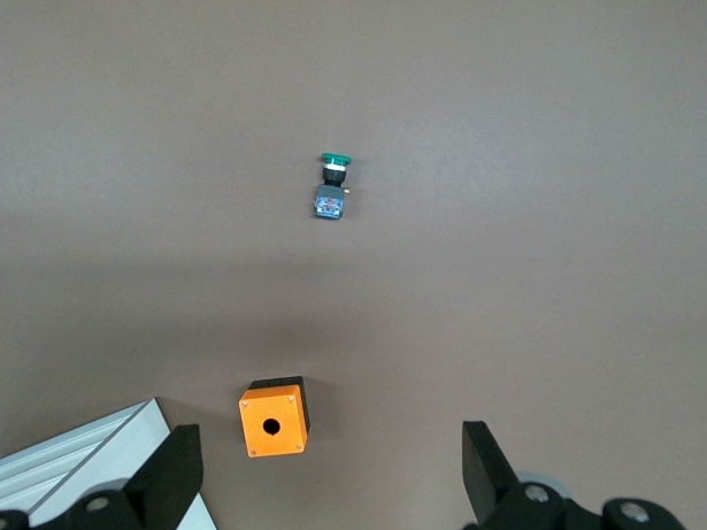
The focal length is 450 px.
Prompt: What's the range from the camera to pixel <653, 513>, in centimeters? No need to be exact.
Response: 9

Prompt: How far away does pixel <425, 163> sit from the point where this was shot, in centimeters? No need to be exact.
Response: 57

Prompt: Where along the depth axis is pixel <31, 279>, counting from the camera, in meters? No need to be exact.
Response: 0.61

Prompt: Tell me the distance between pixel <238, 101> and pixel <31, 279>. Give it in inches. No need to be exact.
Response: 15

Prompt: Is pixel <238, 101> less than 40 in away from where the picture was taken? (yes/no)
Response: yes

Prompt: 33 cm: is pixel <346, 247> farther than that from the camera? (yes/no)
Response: yes

